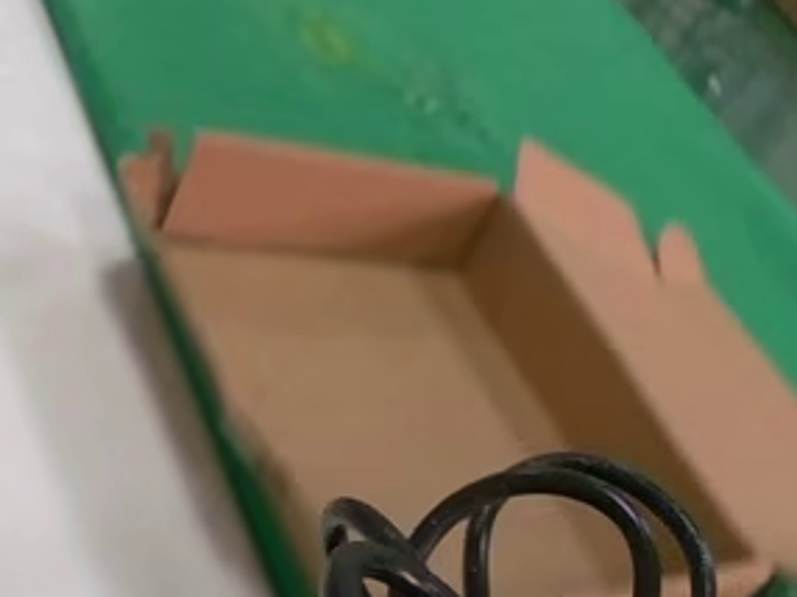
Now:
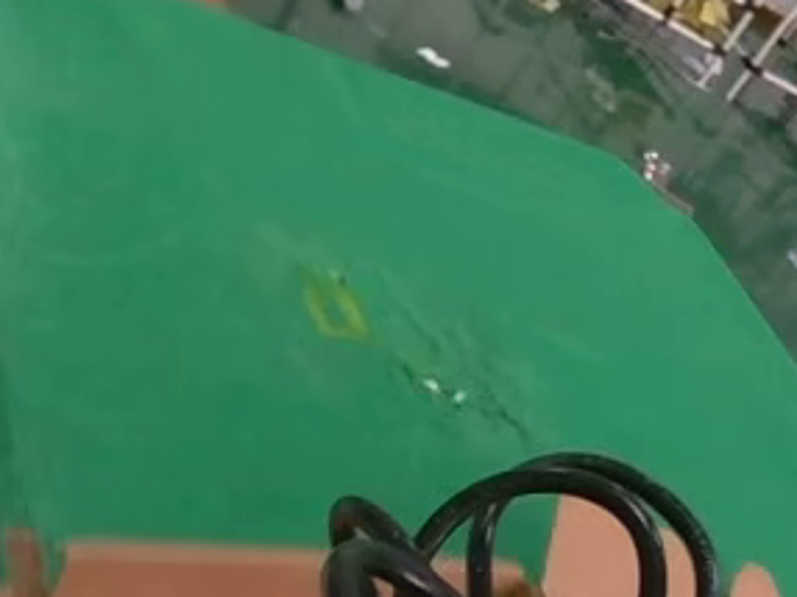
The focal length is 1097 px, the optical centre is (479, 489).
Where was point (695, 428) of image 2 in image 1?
[623, 142]
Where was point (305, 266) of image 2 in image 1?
[295, 9]
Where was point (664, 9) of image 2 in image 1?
out of view
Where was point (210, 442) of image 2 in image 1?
[251, 121]
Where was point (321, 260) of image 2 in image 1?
[307, 6]
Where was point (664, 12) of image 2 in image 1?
out of view
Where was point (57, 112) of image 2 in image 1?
out of view
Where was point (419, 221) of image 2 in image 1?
out of view
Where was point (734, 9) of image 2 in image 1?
out of view
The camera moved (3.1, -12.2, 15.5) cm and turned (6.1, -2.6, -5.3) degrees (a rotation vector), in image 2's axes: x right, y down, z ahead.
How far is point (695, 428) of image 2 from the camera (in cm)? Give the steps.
Same point in image 1: (623, 142)
Lens distortion: small
Without the rotation = (623, 142) rotated by (-6.1, 2.6, 5.3) degrees = (695, 281)
Parallax in y = 281 - 428 = -147 px
Pixels from centre = 281 - 489 = -208 px
Depth = (focal length * move down - pixels from centre * move ahead) / parallax = (1097 * (-12.2) - (-208) * 15.5) / (-147) = (-13383.4 - (-3224)) / (-147) = -10159.4 / (-147) = 69.1 cm
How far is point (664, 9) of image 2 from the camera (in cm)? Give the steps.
Same point in image 1: out of view, so can't triangulate
Depth ≈ 456.4 cm
